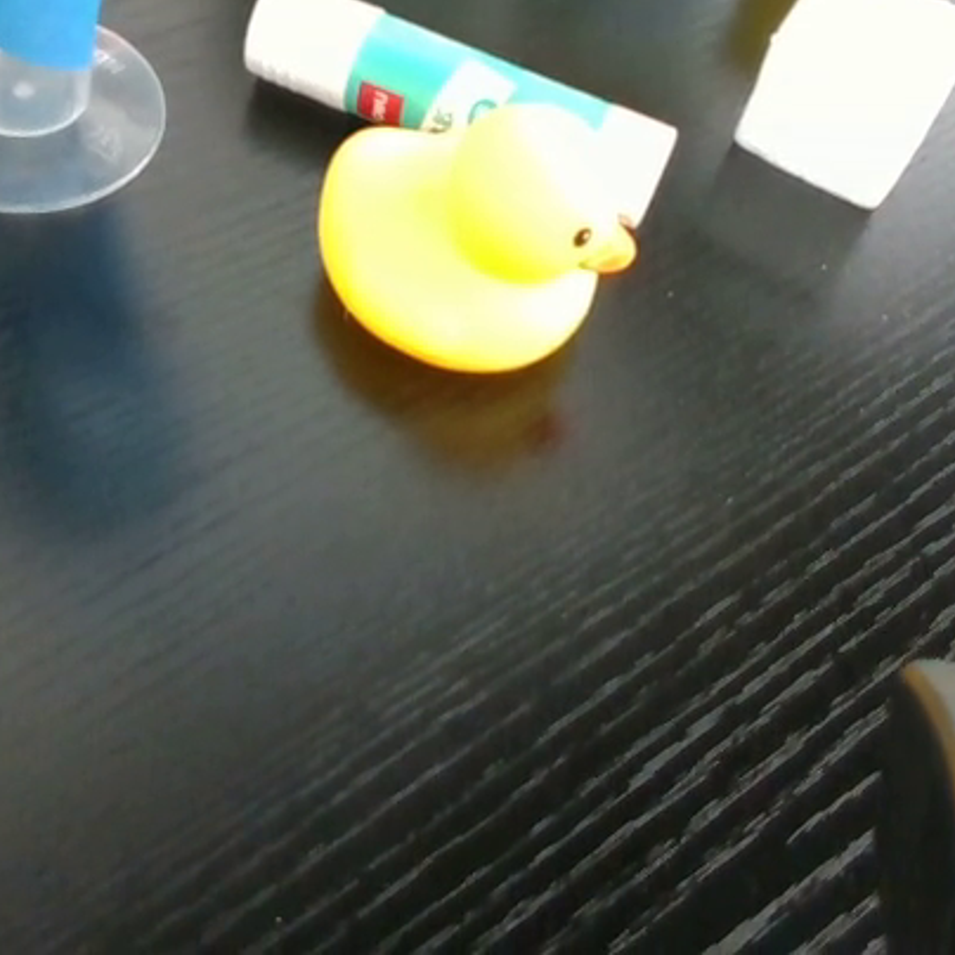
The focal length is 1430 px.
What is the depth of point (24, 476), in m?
0.23
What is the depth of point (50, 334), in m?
0.24
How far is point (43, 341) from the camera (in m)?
0.24
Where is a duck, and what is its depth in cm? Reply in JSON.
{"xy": [464, 244], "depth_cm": 24.1}
